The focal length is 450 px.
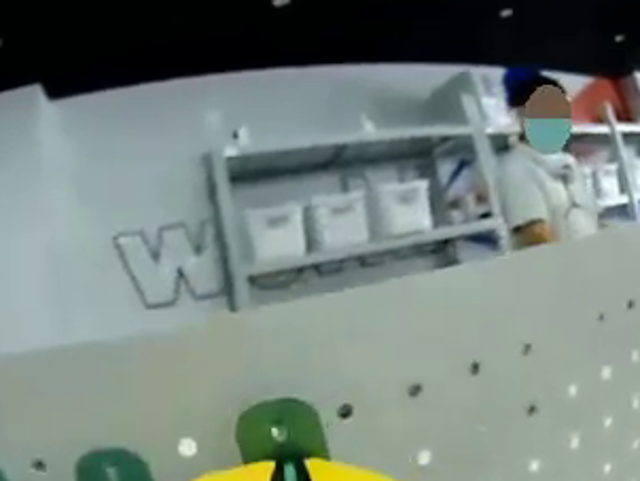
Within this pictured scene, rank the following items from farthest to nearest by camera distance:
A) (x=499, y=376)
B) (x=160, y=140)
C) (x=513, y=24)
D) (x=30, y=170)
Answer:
(x=513, y=24) → (x=160, y=140) → (x=30, y=170) → (x=499, y=376)

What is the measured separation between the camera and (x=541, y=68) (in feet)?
11.43

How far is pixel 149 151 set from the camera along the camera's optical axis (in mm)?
2537

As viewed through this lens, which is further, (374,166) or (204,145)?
(374,166)

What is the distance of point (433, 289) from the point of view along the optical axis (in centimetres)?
15.2

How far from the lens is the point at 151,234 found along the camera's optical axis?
8.108 ft

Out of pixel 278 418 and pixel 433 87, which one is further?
pixel 433 87

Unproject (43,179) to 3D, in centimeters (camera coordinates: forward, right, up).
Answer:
(213.7, -151.9, 35.2)

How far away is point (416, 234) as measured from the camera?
2.21m

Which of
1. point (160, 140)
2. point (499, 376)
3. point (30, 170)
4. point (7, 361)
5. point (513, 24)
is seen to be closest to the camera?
point (7, 361)

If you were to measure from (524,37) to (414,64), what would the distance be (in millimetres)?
936

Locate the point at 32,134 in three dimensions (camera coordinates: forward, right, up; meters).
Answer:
(2.153, -1.631, 0.624)

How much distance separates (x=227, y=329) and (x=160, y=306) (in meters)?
2.47

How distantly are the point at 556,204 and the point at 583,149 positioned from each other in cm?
250.7

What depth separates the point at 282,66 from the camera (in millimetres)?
2790

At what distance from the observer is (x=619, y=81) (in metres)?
3.88

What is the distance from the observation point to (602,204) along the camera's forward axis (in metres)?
2.76

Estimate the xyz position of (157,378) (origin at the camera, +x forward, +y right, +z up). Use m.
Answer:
(0.125, -0.048, -0.041)

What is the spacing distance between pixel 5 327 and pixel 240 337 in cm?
247.5

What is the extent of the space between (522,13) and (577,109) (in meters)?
1.37

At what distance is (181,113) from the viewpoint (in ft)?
8.59

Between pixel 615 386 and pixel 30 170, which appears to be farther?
pixel 30 170

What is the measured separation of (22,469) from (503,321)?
0.18 metres
